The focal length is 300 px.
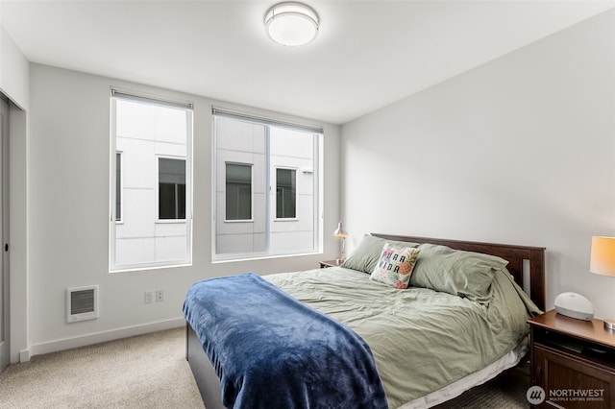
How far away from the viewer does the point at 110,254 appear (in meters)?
2.96

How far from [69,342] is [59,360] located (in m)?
0.23

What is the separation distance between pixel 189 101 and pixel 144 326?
2439 millimetres

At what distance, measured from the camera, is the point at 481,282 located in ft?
6.98

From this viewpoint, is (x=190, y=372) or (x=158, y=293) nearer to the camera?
(x=190, y=372)

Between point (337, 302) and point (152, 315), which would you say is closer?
point (337, 302)

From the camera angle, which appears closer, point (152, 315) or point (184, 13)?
point (184, 13)

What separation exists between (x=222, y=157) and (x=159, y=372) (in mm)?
2508

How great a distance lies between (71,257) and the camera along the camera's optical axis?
2770 millimetres

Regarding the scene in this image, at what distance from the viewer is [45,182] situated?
268cm

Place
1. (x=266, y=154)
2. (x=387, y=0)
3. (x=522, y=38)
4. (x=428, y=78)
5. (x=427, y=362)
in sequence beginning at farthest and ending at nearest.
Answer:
(x=266, y=154) → (x=428, y=78) → (x=522, y=38) → (x=387, y=0) → (x=427, y=362)

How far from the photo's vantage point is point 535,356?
1.87 metres

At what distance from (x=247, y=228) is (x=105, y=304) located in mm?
1763

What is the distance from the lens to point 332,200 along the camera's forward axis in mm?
4391

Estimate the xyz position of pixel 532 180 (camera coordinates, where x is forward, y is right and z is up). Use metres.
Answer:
(2.33, 1.76, 0.19)

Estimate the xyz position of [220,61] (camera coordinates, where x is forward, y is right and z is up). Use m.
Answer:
(2.62, -0.76, 1.25)

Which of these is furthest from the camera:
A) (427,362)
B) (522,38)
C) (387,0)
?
(522,38)

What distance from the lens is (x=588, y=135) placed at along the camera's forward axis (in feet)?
6.76

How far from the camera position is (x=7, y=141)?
8.02ft

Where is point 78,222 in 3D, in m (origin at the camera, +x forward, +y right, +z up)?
(2.80, -2.14, -0.17)

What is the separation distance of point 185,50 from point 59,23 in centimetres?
82

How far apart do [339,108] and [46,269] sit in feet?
11.3

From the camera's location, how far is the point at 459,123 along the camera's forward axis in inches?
113
